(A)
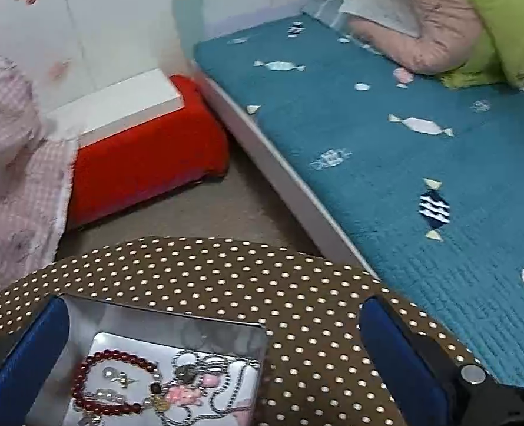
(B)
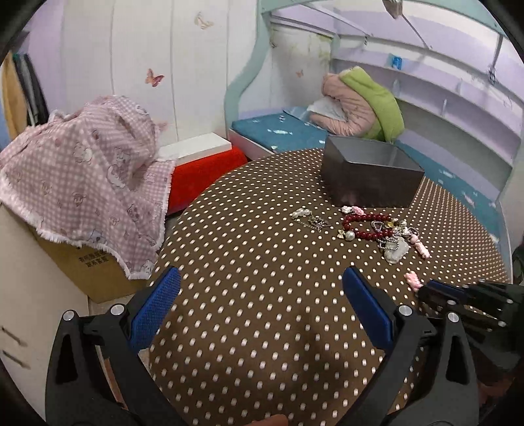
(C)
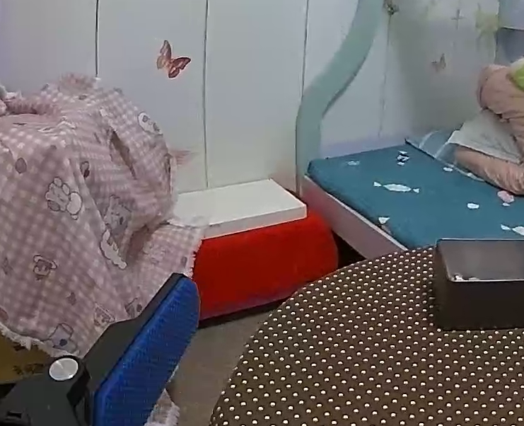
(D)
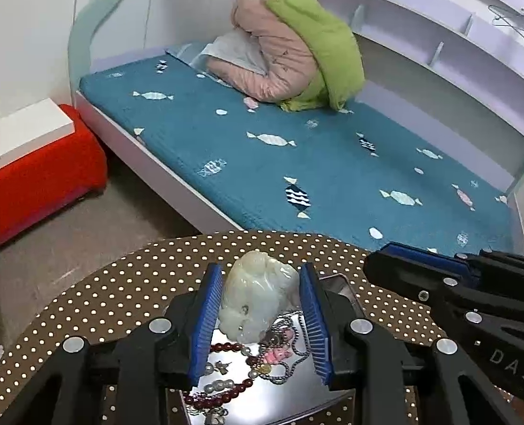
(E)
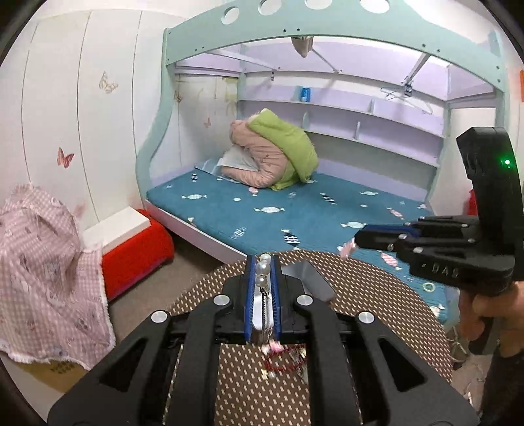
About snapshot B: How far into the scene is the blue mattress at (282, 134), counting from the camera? approx. 122.5 cm
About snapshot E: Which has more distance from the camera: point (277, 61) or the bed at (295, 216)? point (277, 61)
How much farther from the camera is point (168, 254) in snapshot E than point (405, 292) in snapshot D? 112.1 cm
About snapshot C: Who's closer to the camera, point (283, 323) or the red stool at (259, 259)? point (283, 323)
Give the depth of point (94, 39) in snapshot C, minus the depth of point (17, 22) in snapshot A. 38.8 cm
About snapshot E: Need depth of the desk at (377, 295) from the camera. approx. 34.6 cm
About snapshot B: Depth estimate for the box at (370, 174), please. approx. 22.3 cm
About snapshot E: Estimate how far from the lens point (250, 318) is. approx. 7.3 cm
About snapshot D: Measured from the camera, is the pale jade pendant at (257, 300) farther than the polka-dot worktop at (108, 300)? no
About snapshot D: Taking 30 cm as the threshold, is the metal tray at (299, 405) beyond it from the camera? no
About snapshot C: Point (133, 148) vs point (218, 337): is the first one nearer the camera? yes
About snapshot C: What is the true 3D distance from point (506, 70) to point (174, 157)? approx. 131.2 cm
